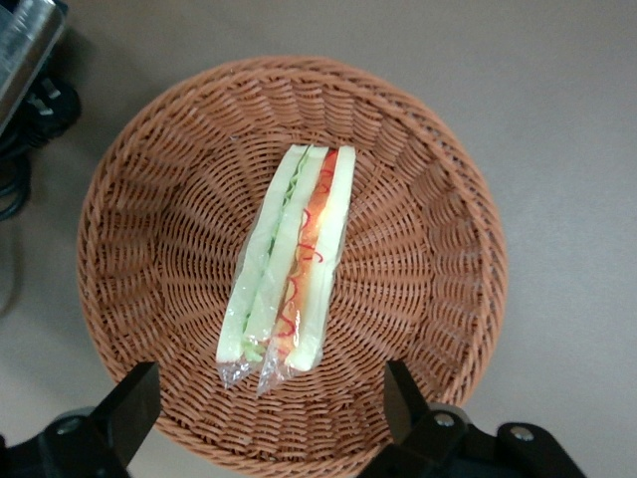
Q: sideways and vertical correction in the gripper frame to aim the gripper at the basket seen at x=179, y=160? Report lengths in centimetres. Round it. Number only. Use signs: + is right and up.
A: (-9, 9)
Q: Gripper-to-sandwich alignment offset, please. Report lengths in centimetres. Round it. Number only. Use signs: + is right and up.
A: (0, 3)
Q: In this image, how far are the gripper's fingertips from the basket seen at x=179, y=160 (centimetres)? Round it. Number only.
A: 19
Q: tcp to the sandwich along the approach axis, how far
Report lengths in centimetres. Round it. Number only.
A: 5
